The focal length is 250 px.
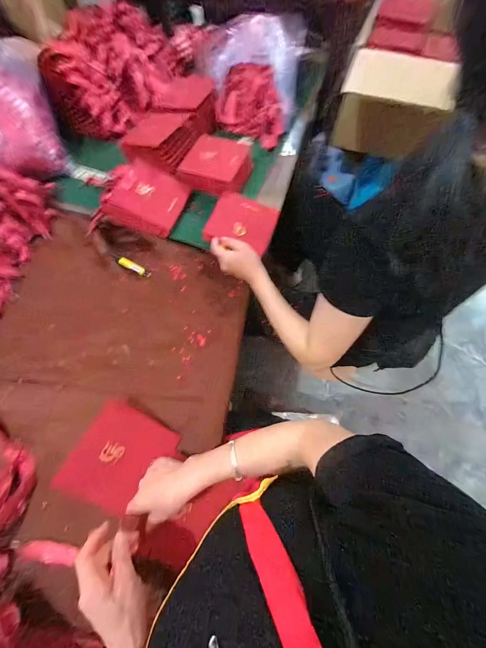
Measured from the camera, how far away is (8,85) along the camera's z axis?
566mm

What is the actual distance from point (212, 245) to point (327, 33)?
2.656ft

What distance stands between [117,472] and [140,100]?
38.00 inches

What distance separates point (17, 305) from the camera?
55.4 cm

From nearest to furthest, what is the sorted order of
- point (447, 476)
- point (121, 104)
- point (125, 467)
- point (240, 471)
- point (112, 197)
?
1. point (240, 471)
2. point (125, 467)
3. point (112, 197)
4. point (121, 104)
5. point (447, 476)

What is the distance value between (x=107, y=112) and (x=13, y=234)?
434mm

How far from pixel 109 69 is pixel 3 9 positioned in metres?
0.700

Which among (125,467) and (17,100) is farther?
(17,100)

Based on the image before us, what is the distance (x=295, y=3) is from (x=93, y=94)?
2.046 feet

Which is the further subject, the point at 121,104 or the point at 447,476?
the point at 447,476

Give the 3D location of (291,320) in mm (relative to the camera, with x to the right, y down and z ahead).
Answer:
(98, -6, 501)

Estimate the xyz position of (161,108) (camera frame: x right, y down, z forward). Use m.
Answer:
(-0.252, -0.664, 0.771)

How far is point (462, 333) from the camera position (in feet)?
3.262

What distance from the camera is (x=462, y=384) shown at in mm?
984

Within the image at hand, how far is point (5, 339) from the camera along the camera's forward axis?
0.542 metres

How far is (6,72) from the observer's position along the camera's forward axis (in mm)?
575

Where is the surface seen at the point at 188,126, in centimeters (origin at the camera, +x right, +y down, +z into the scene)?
(-13.5, -48.9, 61.9)

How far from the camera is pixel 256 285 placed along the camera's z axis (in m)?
0.524

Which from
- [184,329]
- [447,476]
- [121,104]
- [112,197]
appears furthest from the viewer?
[447,476]

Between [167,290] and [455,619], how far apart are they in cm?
55.4

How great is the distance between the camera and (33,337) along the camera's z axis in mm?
569

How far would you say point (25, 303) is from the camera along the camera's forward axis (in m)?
0.560
